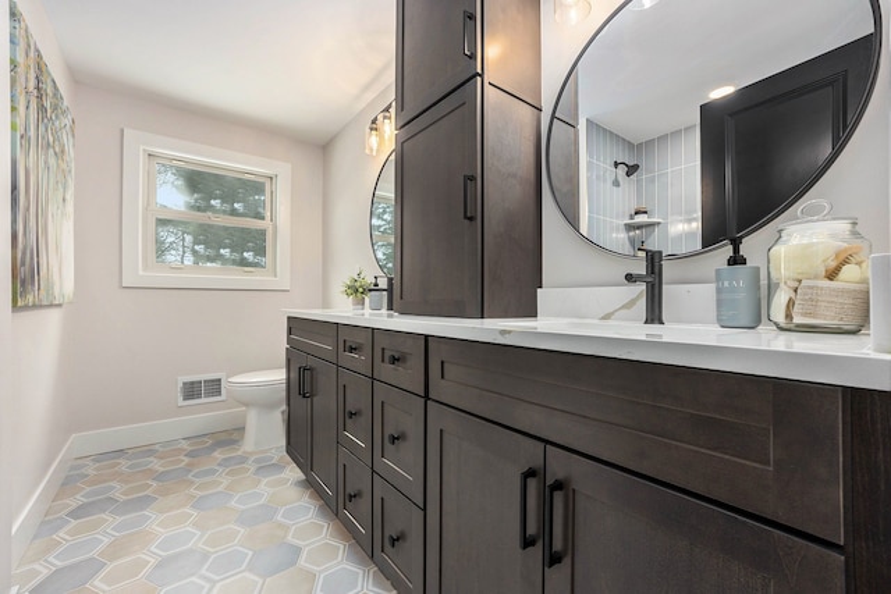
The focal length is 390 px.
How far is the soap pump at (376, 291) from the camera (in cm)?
217.3
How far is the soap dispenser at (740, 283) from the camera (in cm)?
86.0
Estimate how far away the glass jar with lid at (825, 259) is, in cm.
72.8
